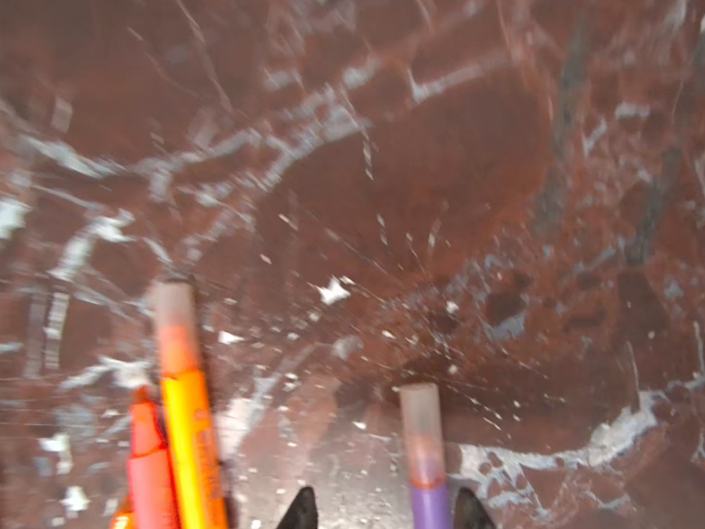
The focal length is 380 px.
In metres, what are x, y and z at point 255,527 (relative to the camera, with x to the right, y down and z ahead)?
(-0.041, 0.107, 0.160)

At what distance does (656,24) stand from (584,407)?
15.9cm

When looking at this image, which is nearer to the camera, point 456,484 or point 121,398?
point 456,484

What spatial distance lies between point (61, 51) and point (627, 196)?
10.42 inches

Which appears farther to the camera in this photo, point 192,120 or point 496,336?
point 192,120

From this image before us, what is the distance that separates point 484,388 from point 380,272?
0.210ft

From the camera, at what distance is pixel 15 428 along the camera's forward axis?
177 mm

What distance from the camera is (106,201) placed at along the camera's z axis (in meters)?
0.183

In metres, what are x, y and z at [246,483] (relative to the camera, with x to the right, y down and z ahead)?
(-0.045, 0.089, 0.162)

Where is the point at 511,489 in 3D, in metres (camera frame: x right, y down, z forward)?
(0.067, 0.088, 0.148)

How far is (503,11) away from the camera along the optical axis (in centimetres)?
17.1

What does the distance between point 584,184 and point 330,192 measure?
0.111m

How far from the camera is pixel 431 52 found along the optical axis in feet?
0.567

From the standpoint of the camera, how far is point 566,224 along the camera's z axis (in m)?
0.157

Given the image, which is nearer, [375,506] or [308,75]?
[375,506]

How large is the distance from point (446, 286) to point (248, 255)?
8.9 centimetres

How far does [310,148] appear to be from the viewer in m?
0.175

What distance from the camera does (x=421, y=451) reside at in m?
0.144

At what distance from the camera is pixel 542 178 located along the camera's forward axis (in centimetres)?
16.1

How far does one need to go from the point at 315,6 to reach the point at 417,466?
194mm

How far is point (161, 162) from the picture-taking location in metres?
0.182
